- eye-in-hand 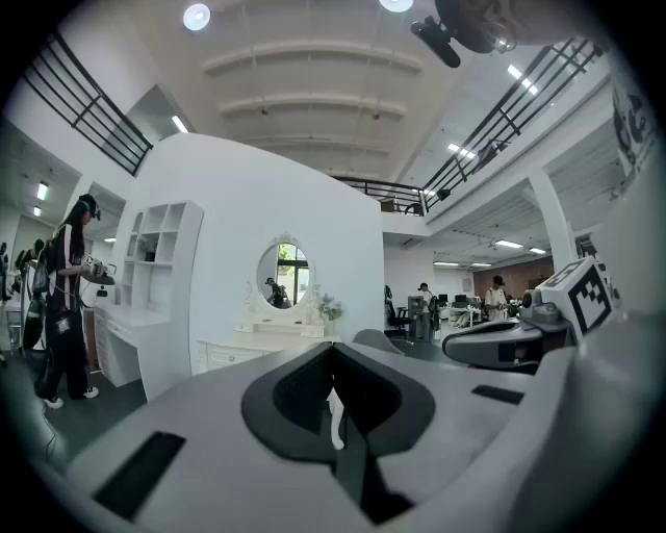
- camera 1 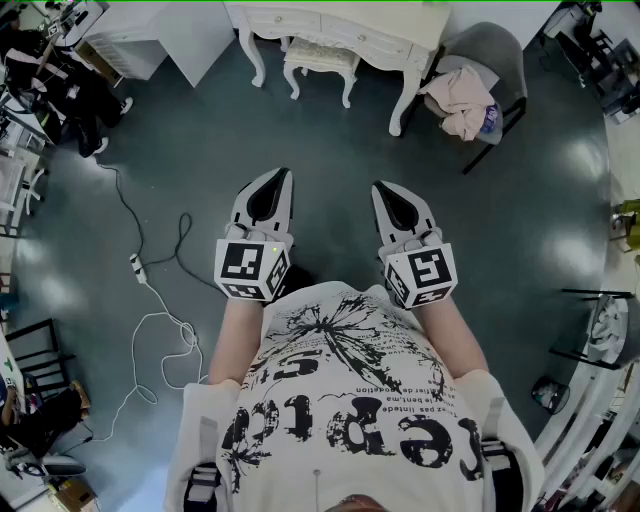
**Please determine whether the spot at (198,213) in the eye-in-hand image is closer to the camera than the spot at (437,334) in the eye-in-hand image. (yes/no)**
Yes.

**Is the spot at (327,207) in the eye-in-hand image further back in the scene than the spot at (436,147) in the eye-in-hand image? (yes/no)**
No.

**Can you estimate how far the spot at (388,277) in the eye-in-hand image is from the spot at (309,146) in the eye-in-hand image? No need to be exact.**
My estimate is 4.8 meters.

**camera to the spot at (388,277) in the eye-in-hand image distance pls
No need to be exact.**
Roughly 4.3 meters from the viewpoint.

